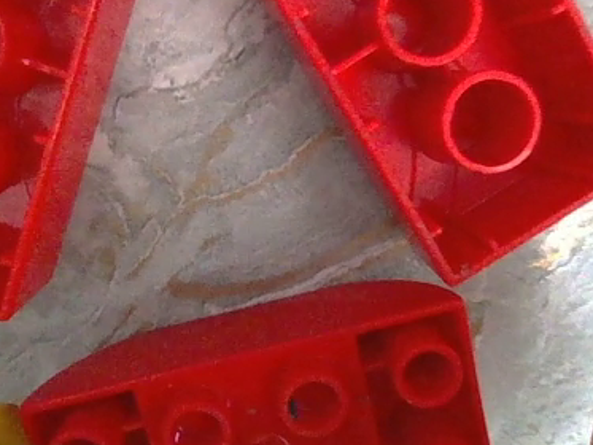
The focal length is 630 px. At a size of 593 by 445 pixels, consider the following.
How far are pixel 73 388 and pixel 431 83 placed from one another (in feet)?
0.212

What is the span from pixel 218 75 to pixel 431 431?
6.1cm

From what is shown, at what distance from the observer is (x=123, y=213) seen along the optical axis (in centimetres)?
10.0

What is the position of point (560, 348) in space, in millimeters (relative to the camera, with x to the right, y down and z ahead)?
(47, 22, 110)

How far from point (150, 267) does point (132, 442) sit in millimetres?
27

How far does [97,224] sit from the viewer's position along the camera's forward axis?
0.100 metres

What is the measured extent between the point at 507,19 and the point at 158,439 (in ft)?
0.246

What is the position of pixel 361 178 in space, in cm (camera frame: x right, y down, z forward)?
(1.1, -0.7, 10.2)

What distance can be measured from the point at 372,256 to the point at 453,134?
0.025m

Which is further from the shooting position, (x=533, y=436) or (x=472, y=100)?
(x=533, y=436)

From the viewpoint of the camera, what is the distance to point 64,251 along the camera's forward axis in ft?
0.331

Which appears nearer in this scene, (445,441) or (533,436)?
(445,441)

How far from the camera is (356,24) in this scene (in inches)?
3.43

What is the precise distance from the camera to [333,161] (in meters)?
0.101

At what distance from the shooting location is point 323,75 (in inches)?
2.98

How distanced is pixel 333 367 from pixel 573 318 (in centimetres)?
5.1

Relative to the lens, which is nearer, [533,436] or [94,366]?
[94,366]

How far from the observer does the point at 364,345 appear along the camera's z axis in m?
0.088

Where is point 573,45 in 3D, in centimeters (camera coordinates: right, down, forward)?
(3.5, -2.3, 7.8)

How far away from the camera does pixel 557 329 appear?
109 mm

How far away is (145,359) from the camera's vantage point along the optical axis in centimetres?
8.9
